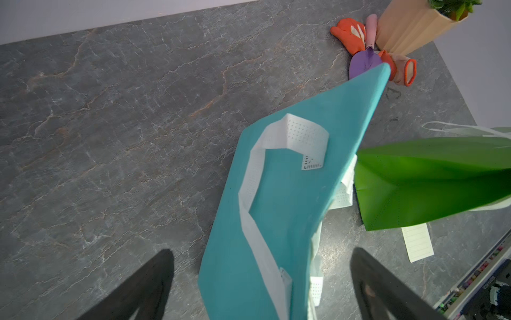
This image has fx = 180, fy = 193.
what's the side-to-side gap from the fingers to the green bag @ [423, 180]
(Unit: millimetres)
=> Right: 249 millimetres
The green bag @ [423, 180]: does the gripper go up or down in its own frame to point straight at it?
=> Down
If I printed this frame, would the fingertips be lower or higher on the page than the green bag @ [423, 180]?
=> Lower
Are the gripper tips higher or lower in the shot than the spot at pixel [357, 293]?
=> Higher
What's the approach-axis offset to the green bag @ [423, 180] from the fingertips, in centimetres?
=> Approximately 16.3 centimetres
